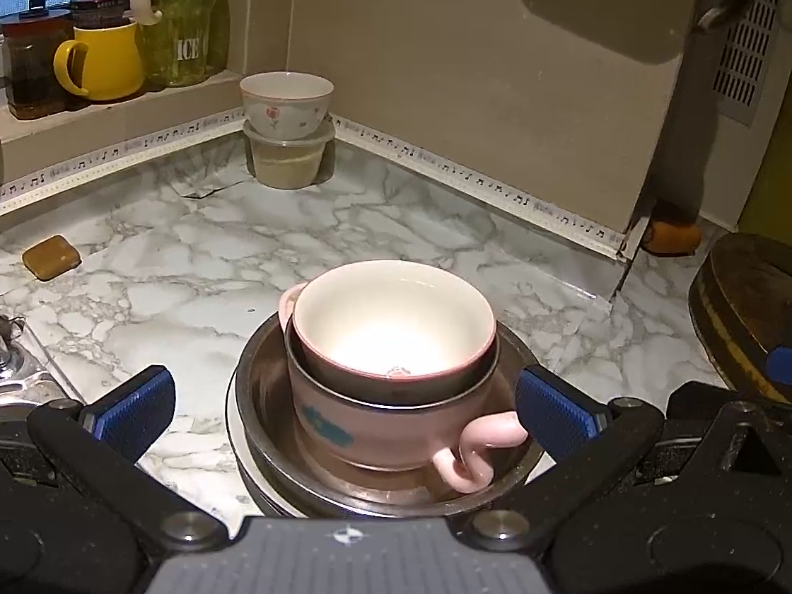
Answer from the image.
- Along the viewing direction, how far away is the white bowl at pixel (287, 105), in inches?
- 22.9 inches
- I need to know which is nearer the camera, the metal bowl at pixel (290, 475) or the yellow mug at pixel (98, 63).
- the metal bowl
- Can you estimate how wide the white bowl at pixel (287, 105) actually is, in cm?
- 9.9 centimetres
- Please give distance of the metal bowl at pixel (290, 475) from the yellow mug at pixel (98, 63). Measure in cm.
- 46.1 centimetres
